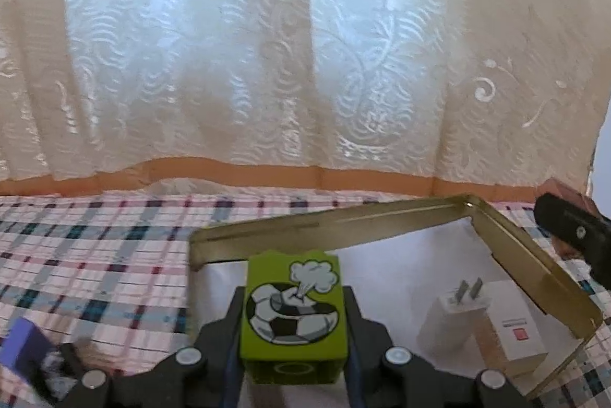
Q: Measure the width of the green toy block at (x=295, y=333) from the image. Answer in m. Digits only.
A: 0.031
Q: What distance is the green toy block at (x=295, y=333) from the camera at (m)? Digits only.
A: 0.088
